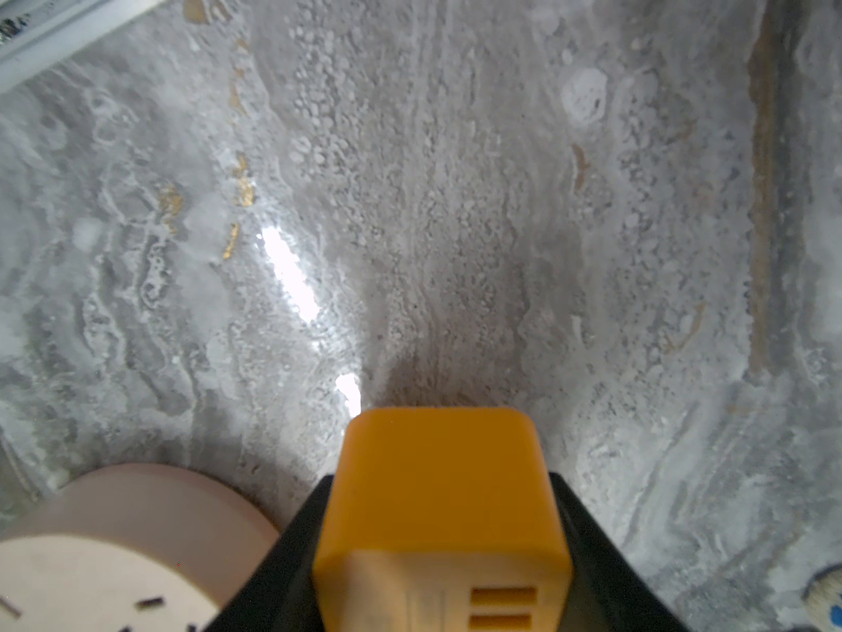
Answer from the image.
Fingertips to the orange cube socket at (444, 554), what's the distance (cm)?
From the fingertips, the distance to the orange cube socket at (444, 554) comes to 3.4 centimetres.
